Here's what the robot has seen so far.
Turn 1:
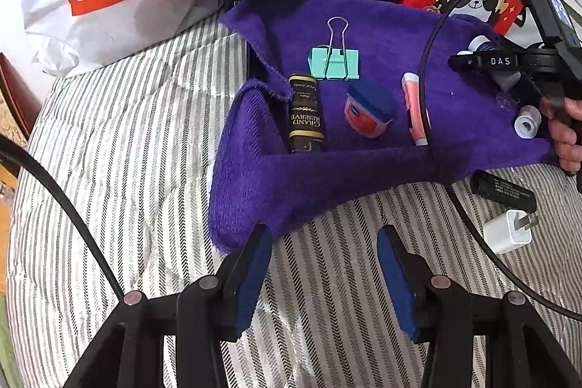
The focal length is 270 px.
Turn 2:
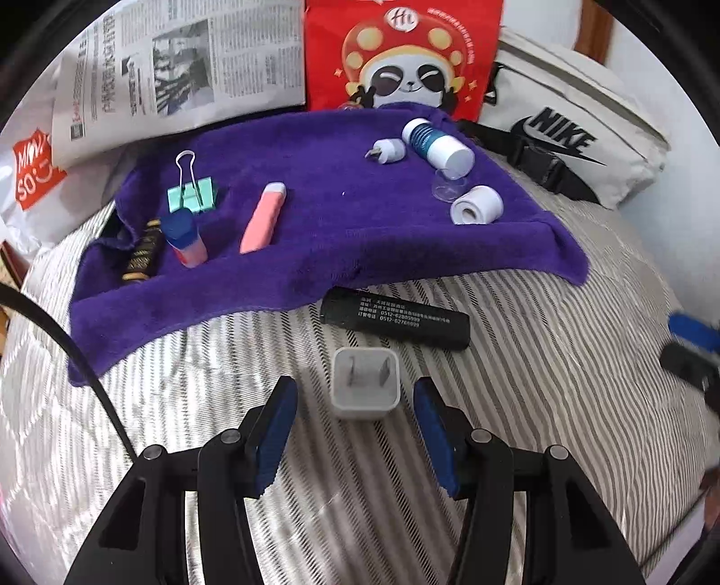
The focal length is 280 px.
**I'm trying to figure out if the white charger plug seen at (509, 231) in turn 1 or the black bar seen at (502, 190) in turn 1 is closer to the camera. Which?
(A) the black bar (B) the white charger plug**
(B)

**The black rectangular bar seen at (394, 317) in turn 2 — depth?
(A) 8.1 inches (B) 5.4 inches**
(B)

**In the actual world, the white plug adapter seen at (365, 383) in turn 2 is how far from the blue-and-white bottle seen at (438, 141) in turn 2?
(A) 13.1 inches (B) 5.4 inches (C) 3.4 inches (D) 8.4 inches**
(D)

